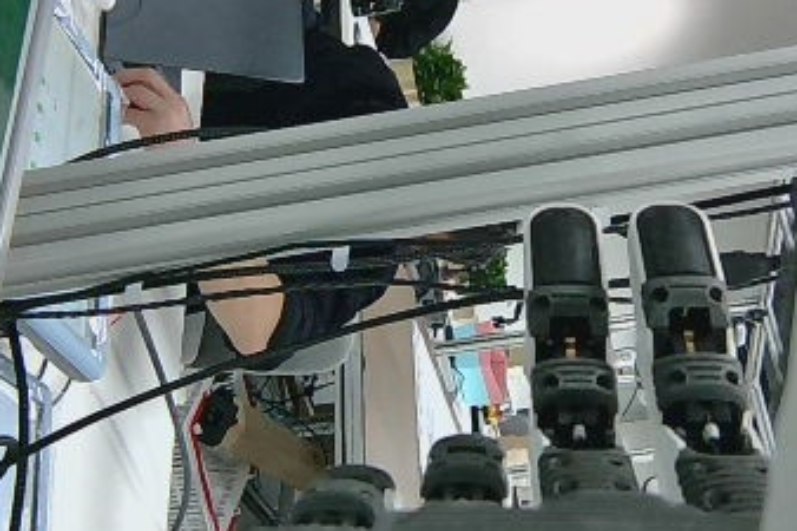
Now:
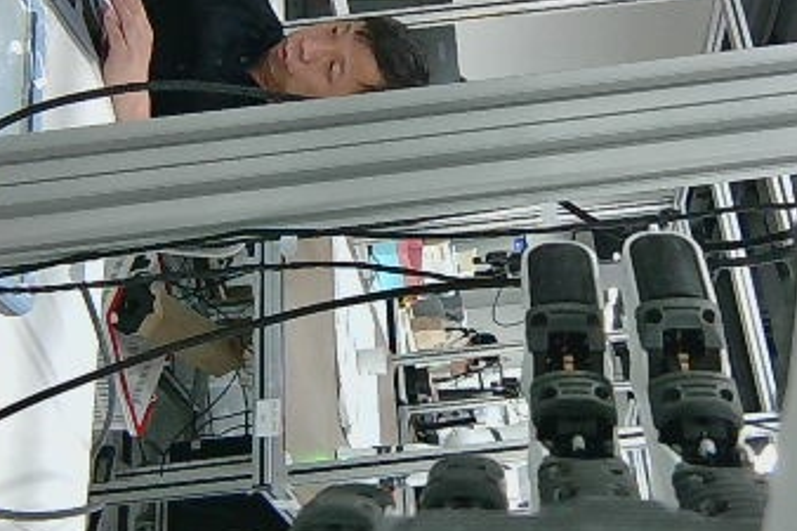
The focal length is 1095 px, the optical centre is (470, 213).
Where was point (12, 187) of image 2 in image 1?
[66, 213]
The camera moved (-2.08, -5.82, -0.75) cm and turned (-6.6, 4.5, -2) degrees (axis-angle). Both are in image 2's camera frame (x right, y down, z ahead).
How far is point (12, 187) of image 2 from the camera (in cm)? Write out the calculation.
Same point in image 1: (66, 213)
Lens distortion: small
Corrected for the turn = (66, 213) rotated by (6.6, -4.5, 2) degrees = (-36, 68)
Disparity in y = 68 - 187 = -119 px
Pixels from centre = 68 - 213 = -145 px
Depth = (focal length · move down - pixels from centre · move ahead) / disparity = (1095 · (-5.82) - (-145) · (-0.75)) / (-119) = (-6372.9 - 108.75) / (-119) = -6481.65 / (-119) = 54.5 cm
